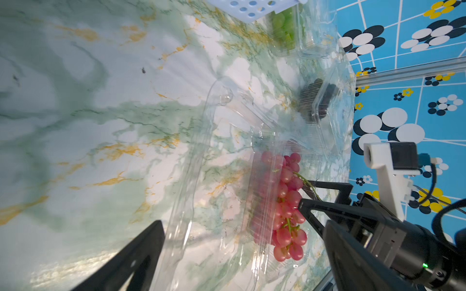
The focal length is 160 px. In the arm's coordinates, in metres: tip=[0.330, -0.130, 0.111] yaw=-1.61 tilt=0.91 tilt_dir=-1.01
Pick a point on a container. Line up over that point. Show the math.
Container: at (219, 233)
Spot straight below the gripper: (168, 190)
Gap right in the image: about 0.064 m
Gap up in the image: about -0.068 m
Image right, in the arm's axes = (cos(yaw), sin(yaw)) = (cos(-1.61), sin(-1.61)) = (-0.039, -0.999)
Image up, in the arm's axes = (-sin(yaw), cos(yaw)) = (0.999, -0.039)
Move = gap right * image right + gap up * image up = 0.064 * (-0.039, -0.999) + (-0.068) * (0.999, -0.039) = (-0.070, -0.061) m
Target = tip + move = (0.330, -0.130) + (-0.070, -0.061) = (0.260, -0.191) m
Distance to move = sqrt((-0.070)^2 + (-0.061)^2) = 0.093 m
Lined up already (within 0.02 m)? 0.093 >= 0.02, so no
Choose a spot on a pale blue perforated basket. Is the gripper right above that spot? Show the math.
Pale blue perforated basket: at (248, 10)
Spot straight below the gripper: (168, 190)
Gap right in the image: about 0.083 m
Gap up in the image: about 0.192 m
Image right, in the arm's axes = (cos(yaw), sin(yaw)) = (cos(-1.61), sin(-1.61)) = (-0.039, -0.999)
Image up, in the arm's axes = (-sin(yaw), cos(yaw)) = (0.999, -0.039)
Move = gap right * image right + gap up * image up = 0.083 * (-0.039, -0.999) + 0.192 * (0.999, -0.039) = (0.189, -0.090) m
Target = tip + move = (0.330, -0.130) + (0.189, -0.090) = (0.519, -0.220) m
Distance to move = sqrt(0.189^2 + (-0.090)^2) = 0.209 m
Lined up (within 0.02 m)? 0.209 >= 0.02, so no
